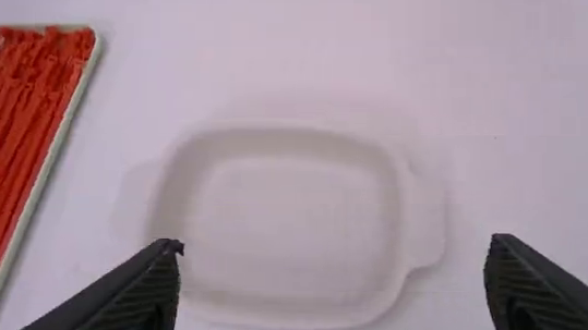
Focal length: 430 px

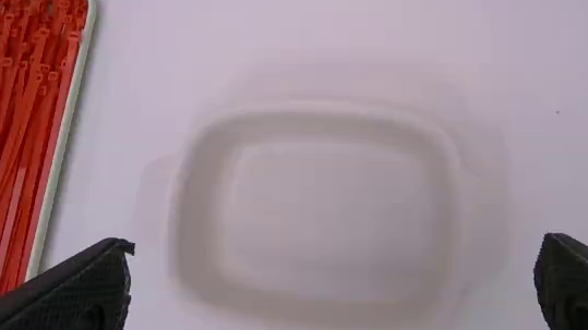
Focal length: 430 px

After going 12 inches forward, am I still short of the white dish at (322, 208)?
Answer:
No.
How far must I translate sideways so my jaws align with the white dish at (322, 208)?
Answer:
Looks like 0.4 inches to the left.
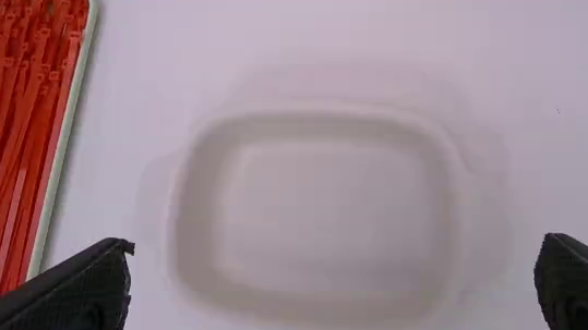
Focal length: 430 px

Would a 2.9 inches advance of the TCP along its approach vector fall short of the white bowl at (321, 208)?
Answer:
Yes.
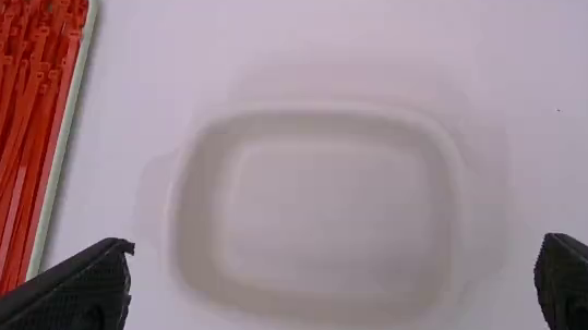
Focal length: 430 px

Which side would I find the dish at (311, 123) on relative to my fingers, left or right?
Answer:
The dish at (311, 123)? left.
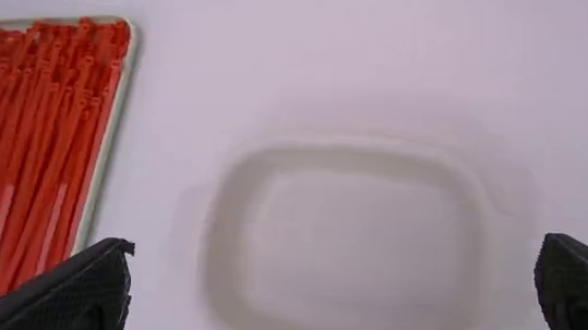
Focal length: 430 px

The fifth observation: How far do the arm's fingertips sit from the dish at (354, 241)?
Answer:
The gap is 8.7 inches.
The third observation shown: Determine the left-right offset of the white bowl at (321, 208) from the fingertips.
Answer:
Close to 0.4 inches to the left.
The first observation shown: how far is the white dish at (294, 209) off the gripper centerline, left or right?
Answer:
Estimate: 1.3 inches to the left.
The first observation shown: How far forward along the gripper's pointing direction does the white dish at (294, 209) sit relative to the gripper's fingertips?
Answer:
7.7 inches.
